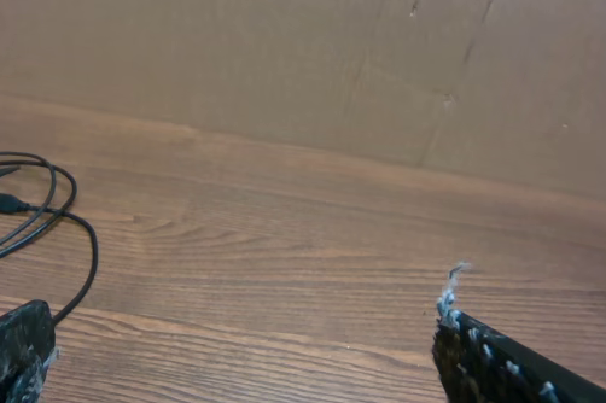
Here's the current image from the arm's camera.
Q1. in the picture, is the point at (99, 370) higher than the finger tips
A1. No.

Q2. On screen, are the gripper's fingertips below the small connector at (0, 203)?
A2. Yes.

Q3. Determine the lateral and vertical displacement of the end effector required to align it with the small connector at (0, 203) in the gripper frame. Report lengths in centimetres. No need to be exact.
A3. 23 cm left, 10 cm down.

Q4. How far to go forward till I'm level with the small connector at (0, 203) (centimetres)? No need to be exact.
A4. ~25 cm.

